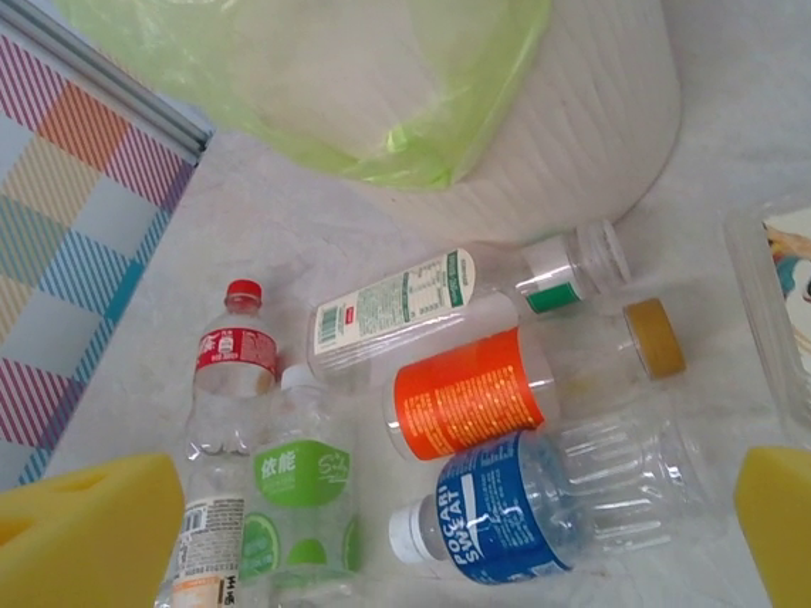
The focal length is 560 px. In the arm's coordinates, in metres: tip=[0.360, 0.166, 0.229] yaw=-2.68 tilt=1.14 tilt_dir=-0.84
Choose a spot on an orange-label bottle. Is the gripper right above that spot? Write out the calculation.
Orange-label bottle: at (465, 395)
Where the gripper would land: (707, 588)
Error right in the picture ≈ -0.086 m
Error up in the picture ≈ 0.087 m
Picture right, in the arm's axes = (cos(yaw), sin(yaw)) = (cos(-2.68), sin(-2.68)) = (-0.895, -0.445)
Picture up, in the arm's axes = (-sin(yaw), cos(yaw)) = (0.445, -0.895)
Move = error right × picture right + error up × picture up = -0.086 × (-0.895, -0.445) + 0.087 × (0.445, -0.895) = (0.116, -0.040) m
Goal = tip + move = (0.360, 0.166) + (0.116, -0.040) = (0.476, 0.126) m
Length of the move = √(0.116² + (-0.040)²) = 0.123 m
Lined up (within 0.02 m)? 0.123 ≥ 0.02, so no
